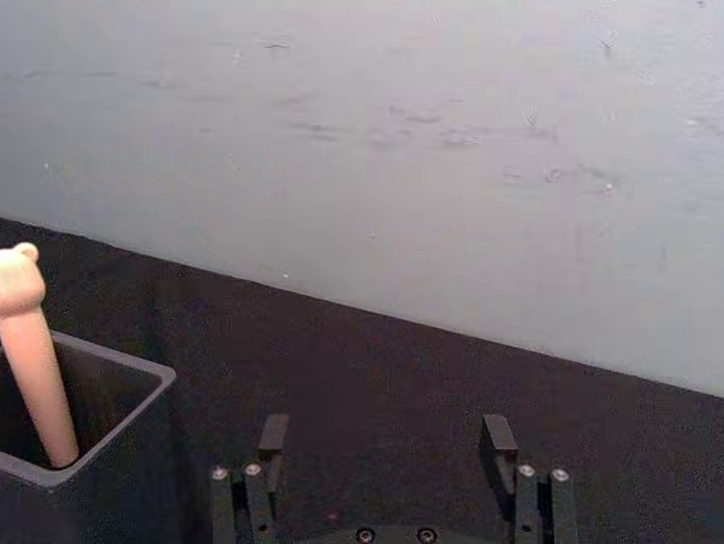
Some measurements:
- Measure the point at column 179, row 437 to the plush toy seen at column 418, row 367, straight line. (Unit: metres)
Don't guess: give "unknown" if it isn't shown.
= unknown
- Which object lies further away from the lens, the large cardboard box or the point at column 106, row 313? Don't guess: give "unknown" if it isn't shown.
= unknown
